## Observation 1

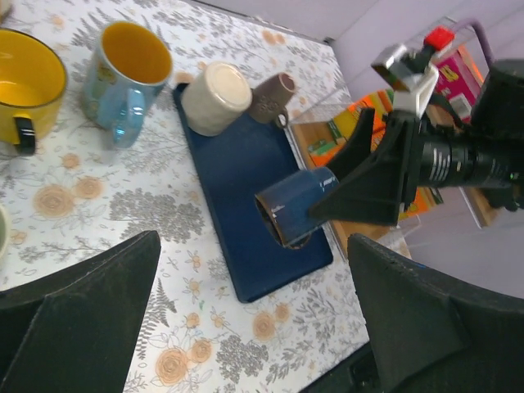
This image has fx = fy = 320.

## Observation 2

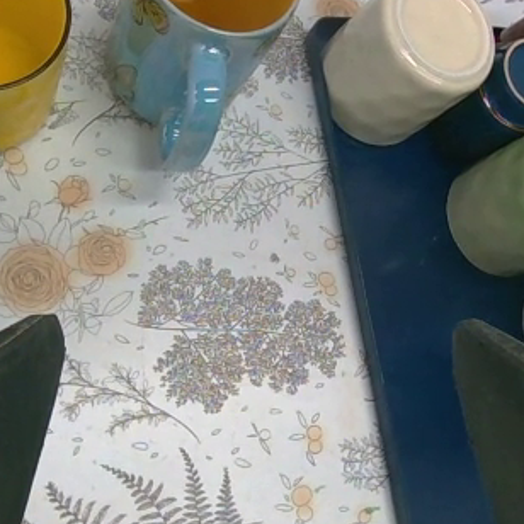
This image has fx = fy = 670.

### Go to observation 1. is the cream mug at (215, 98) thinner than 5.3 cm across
nope

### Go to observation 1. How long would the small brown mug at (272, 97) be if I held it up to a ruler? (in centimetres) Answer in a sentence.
It comes to about 9.9 cm.

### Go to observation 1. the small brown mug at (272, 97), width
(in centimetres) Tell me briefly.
About 6.4 cm across.

